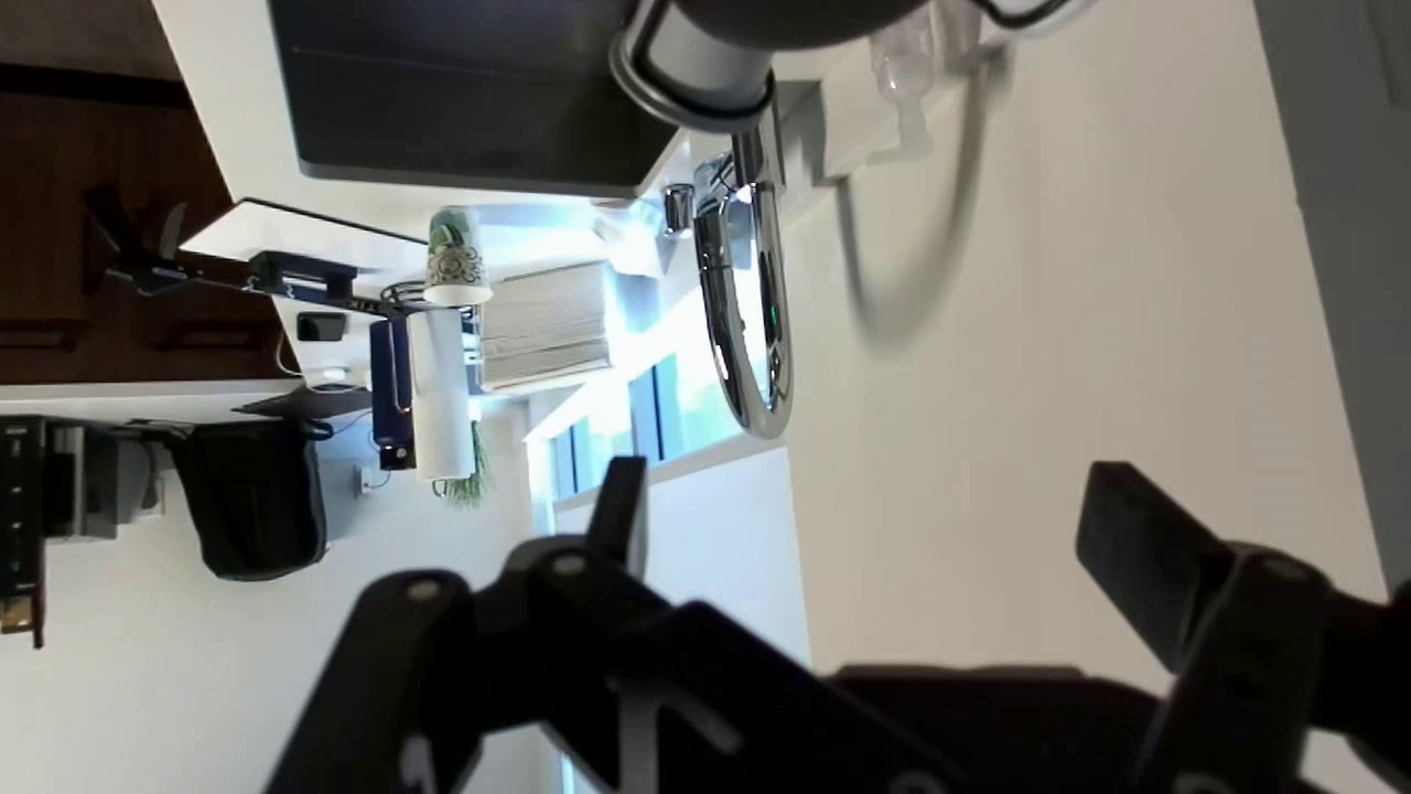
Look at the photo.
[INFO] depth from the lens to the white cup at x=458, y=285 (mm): 1019
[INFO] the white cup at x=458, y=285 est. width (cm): 6.7
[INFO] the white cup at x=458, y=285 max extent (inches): 5.0
